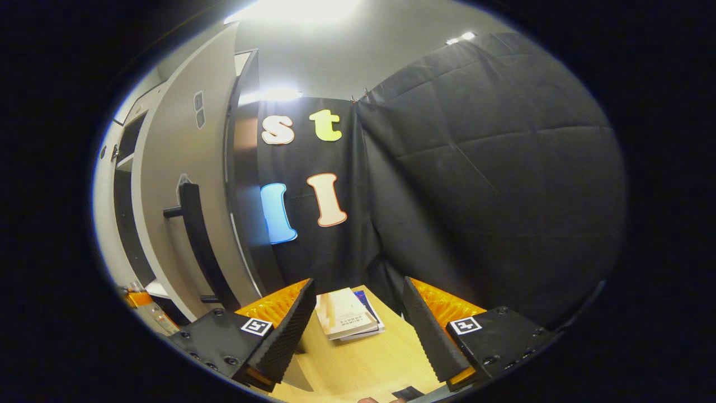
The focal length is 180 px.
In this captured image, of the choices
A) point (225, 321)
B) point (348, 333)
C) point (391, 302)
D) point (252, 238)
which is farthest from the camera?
point (391, 302)

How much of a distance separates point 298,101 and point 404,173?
32.52 inches

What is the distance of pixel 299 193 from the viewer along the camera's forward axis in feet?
3.094

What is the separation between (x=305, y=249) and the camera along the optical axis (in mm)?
970

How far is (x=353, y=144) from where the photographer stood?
3.597 feet

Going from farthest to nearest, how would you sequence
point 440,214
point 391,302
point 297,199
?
1. point 391,302
2. point 297,199
3. point 440,214

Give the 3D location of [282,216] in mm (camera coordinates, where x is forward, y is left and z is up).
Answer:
(856, 338, 9)

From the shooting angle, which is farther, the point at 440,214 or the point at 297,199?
the point at 297,199

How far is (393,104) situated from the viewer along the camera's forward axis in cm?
76.0

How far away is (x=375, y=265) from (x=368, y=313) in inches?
25.48

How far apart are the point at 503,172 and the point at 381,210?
0.714 m

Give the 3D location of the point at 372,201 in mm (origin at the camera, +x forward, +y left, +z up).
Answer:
(1117, -128, 116)

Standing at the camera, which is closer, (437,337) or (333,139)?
(437,337)

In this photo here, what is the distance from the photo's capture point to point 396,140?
825 millimetres

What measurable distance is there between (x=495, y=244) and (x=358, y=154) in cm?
94.8

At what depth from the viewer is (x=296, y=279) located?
940 millimetres

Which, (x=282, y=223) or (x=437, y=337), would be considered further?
(x=282, y=223)

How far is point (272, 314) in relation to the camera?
3.44 inches

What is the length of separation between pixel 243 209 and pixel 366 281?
3.511 ft

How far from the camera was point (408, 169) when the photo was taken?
0.814 m

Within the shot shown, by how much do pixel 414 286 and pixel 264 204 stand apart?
2.722 feet

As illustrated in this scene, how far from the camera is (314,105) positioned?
37.64 inches

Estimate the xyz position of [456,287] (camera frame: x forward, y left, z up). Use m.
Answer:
(0.716, -0.499, -0.373)
